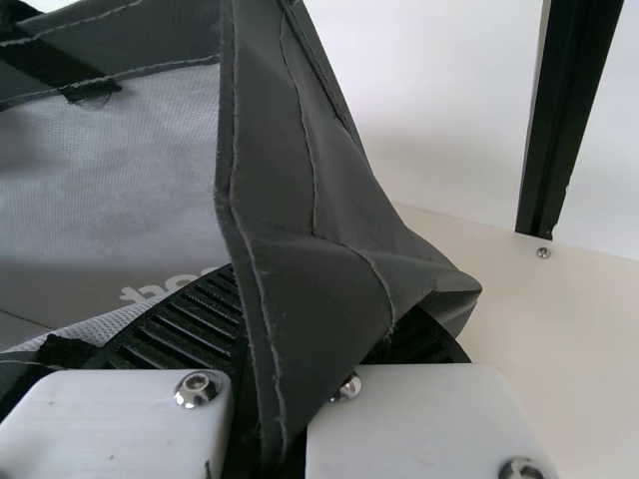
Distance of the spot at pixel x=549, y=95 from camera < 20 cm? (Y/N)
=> N
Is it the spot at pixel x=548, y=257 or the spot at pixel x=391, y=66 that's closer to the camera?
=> the spot at pixel x=391, y=66
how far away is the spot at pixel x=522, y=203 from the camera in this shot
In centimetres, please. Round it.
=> 42 cm
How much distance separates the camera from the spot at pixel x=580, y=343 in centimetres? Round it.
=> 38 cm
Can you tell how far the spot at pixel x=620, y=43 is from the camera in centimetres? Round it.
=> 25 cm
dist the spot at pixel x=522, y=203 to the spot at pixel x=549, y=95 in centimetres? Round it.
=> 14 cm
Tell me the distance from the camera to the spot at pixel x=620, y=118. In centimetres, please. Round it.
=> 29 cm
